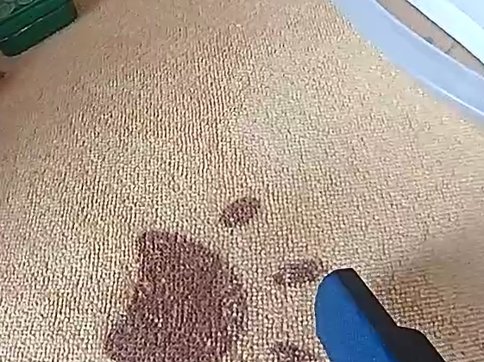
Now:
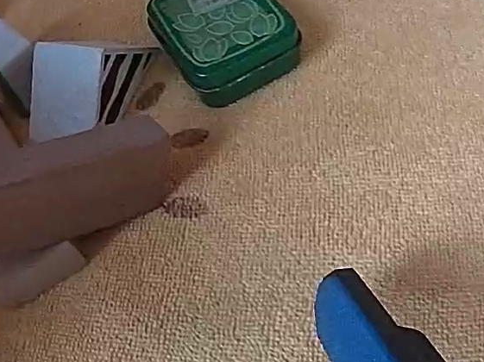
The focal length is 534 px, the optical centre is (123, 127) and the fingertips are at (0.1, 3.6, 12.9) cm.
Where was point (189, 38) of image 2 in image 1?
out of view
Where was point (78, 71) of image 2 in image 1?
out of view
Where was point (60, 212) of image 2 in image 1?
out of view
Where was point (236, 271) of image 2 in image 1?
[12, 159]
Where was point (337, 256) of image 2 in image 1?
[86, 140]
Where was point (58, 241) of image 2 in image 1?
out of view
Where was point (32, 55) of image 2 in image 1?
out of view
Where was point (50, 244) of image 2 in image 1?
out of view
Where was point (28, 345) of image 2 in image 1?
out of view
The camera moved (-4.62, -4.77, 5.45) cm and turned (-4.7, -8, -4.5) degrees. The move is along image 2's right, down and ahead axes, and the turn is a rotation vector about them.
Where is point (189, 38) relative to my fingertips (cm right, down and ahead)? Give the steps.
Match in image 1: out of view, so can't triangulate
Estimated depth ≈ 18.2 cm
Right of the camera = (x − centre x) × depth ÷ focal length = (189 − 123) × 18.2 ÷ 534 = 2.2 cm
Down from the camera = (y − centre y) × depth ÷ focal length = (38 − 127) × 18.2 ÷ 534 = -3.0 cm
From the fingertips = (right, down, depth) − fingertips = (2.2, -3.0, 18.2) − (0.1, 3.6, 12.9) = (2.1, -6.6, 5.3) cm
Would the fingertips close on that exact spot? no
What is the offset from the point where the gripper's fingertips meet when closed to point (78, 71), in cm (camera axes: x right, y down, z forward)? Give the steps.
Match in image 1: out of view, so can't triangulate
Estimated depth ≈ 18.2 cm
Right of the camera = (x − centre x) × depth ÷ focal length = (78 − 123) × 18.2 ÷ 534 = -1.5 cm
Down from the camera = (y − centre y) × depth ÷ focal length = (71 − 127) × 18.2 ÷ 534 = -1.9 cm
From the fingertips = (right, down, depth) − fingertips = (-1.5, -1.9, 18.2) − (0.1, 3.6, 12.9) = (-1.6, -5.5, 5.3) cm
Would the fingertips close on that exact spot? no
